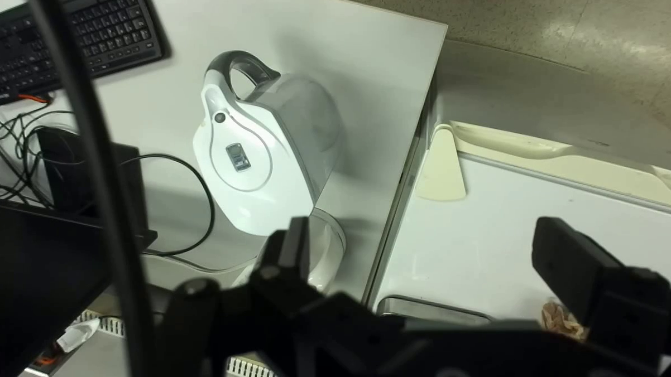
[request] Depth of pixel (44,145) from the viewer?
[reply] It's roughly 92.1 cm from the lens.
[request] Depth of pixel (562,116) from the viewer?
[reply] It's roughly 69.5 cm from the lens.
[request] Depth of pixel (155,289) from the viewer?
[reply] It's roughly 109.5 cm from the lens.
